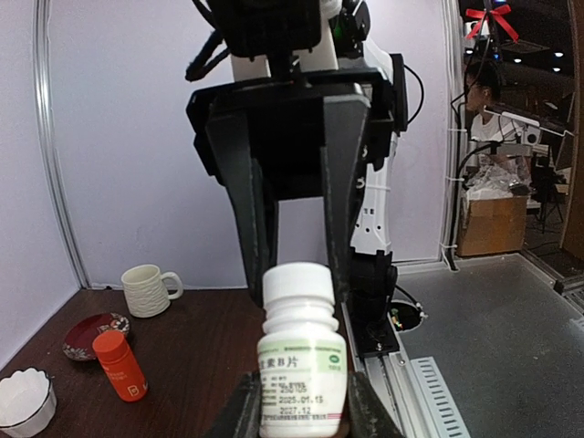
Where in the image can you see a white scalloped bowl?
(22,401)

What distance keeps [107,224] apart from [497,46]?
96.4 cm

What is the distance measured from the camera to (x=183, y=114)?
62.5 cm

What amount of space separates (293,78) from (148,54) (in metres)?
0.656

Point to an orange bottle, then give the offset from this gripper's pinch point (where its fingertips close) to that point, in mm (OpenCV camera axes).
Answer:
[119,365], offset (-255, 139, 257)

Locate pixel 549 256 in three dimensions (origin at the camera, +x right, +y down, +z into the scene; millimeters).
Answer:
(2178, 249, 2071)

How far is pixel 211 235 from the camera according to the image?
2.365 feet

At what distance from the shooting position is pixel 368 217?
0.460 meters

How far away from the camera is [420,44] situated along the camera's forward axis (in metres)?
0.565

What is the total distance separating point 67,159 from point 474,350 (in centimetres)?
101.9

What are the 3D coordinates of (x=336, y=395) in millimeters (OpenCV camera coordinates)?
(10, 47, 77)

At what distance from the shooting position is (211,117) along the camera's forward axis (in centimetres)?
12.4

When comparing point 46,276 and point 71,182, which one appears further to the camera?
point 71,182

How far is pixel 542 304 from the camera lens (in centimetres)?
49.9

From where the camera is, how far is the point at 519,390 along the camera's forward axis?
32.9 centimetres

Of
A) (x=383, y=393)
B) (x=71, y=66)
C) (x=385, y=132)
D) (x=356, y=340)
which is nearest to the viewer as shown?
(x=385, y=132)

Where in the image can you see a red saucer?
[95, 333]

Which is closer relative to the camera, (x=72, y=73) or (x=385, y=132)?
(x=385, y=132)

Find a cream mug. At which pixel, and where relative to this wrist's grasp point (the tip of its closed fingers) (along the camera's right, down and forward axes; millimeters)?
[151, 290], offset (-311, 76, 485)

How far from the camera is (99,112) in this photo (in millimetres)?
615

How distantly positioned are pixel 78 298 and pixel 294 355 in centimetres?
83.7
